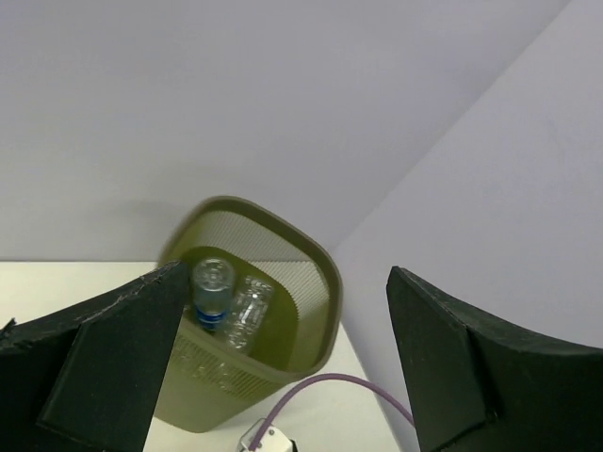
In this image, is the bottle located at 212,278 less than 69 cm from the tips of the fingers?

yes

